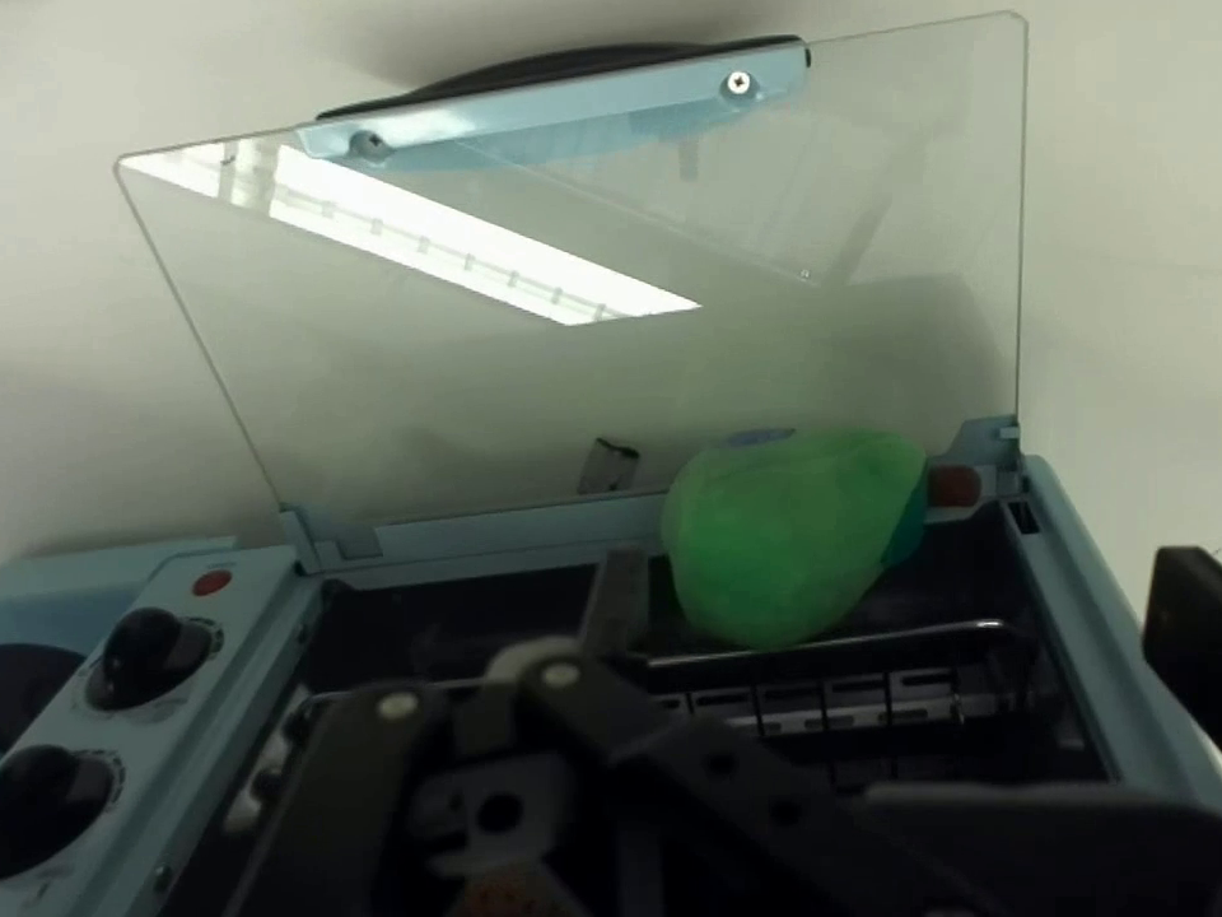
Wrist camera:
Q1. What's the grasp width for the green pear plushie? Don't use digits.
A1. Eight centimetres.

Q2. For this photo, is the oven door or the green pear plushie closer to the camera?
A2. The green pear plushie.

